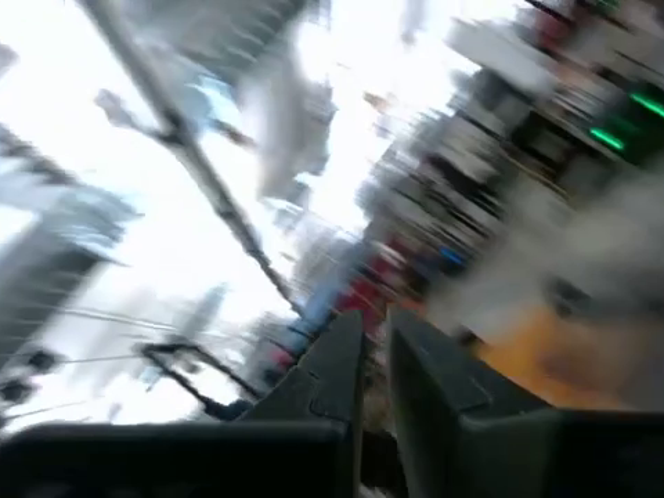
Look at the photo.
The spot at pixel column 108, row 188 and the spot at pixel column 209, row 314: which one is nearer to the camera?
The spot at pixel column 108, row 188, by the look of it.
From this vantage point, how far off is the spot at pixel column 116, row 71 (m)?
Its depth is about 2.51 m.
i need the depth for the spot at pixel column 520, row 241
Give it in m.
The spot at pixel column 520, row 241 sits about 3.95 m away.
